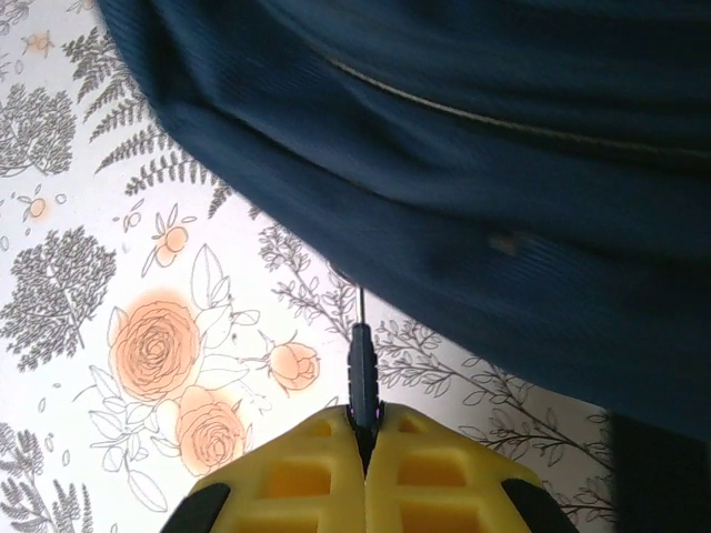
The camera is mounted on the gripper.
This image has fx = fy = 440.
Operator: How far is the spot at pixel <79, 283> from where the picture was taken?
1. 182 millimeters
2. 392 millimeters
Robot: 1
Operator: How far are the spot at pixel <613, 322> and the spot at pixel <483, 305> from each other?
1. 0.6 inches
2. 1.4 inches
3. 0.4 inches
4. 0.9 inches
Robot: 2
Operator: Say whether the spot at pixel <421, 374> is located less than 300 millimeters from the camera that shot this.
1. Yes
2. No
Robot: 1
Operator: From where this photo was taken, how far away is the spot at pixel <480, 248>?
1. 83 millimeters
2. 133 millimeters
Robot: 2
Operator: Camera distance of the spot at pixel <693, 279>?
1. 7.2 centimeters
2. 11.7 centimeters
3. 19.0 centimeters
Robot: 2
